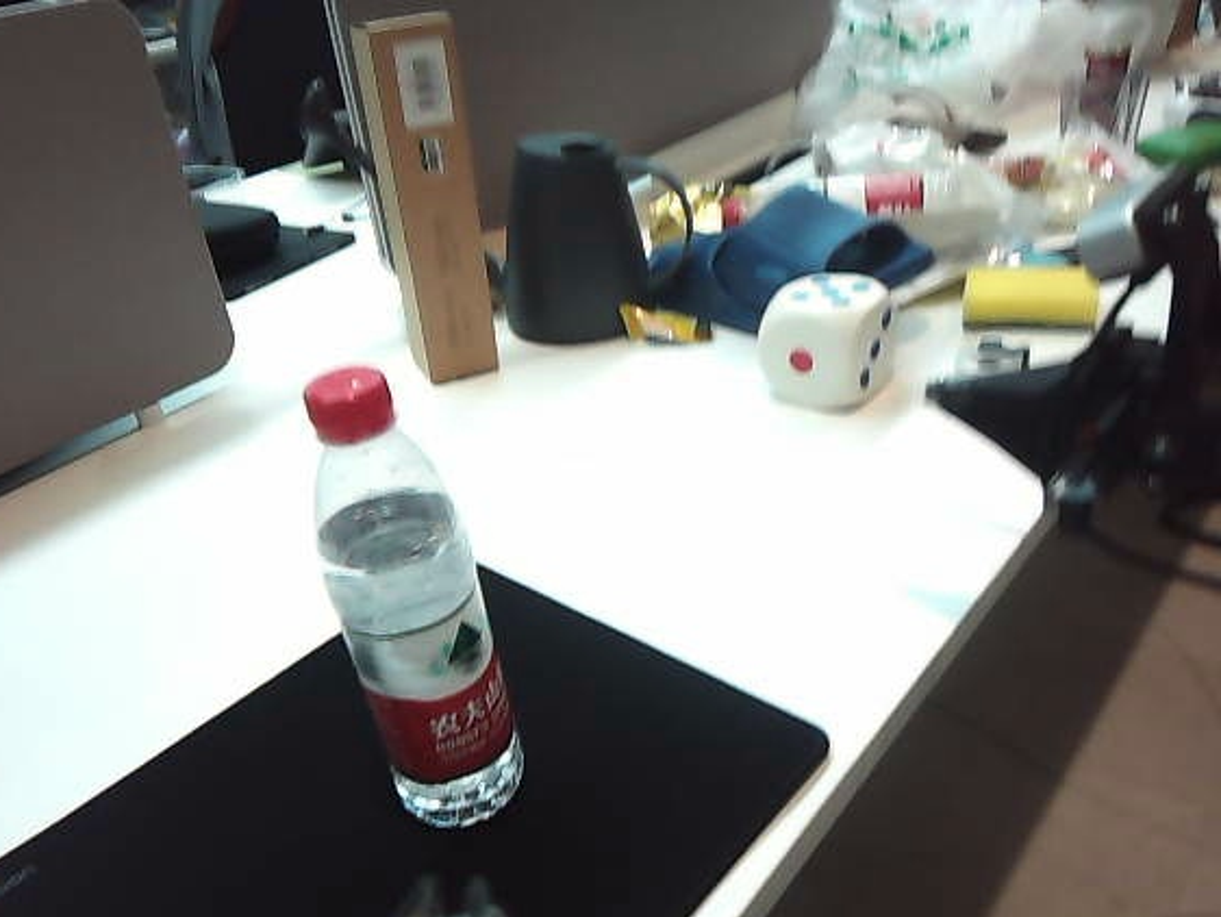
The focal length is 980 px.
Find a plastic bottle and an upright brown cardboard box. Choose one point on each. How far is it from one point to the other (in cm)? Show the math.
Plastic bottle: at (413, 631), depth ≈ 39.5 cm
Upright brown cardboard box: at (422, 194), depth ≈ 81.2 cm
Offset across the image ≈ 31.8 cm
Depth offset = 81.2 - 39.5 = 41.7 cm
Straight-line distance = √(offset across the image² + depth offset²) = √(31.8² + 41.7²) = 52.4 cm
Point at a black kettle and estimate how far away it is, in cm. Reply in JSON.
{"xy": [570, 237], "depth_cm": 88.9}
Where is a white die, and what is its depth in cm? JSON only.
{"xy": [828, 335], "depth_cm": 72.5}
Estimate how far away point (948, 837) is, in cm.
116.3
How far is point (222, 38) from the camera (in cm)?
213.6
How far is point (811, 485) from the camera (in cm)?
68.1
